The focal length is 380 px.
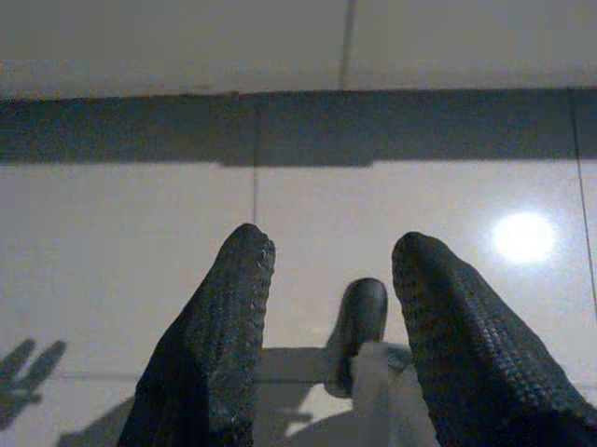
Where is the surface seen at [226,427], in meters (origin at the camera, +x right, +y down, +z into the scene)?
(-0.011, 0.031, 0.056)

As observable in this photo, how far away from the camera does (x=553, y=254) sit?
0.620m

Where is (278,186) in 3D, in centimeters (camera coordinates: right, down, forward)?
(-4.1, -6.6, 64.2)

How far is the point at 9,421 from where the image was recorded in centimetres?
60.5

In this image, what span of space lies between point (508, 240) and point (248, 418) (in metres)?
0.663

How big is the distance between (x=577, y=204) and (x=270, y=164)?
526 mm

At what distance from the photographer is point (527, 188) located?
0.638 meters

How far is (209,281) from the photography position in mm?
76

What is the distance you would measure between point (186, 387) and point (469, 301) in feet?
0.169

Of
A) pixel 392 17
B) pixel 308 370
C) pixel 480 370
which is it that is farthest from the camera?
pixel 308 370

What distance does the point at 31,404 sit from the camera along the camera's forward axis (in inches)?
23.96

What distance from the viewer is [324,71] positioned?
53.4 centimetres

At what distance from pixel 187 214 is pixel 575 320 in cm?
66.0

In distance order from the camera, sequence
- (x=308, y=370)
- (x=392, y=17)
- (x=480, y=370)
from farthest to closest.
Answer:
(x=308, y=370) > (x=392, y=17) > (x=480, y=370)

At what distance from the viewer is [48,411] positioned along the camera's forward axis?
1.985 feet

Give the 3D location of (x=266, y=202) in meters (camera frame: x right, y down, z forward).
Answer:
(-0.061, -0.039, 0.639)

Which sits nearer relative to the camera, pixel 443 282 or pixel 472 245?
pixel 443 282

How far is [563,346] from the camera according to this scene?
23.40 inches

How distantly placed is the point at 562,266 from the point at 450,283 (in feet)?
2.218

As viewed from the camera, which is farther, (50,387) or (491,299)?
(50,387)

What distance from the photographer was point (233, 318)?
0.067 meters

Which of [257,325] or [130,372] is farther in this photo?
[130,372]

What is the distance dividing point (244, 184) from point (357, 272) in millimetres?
241
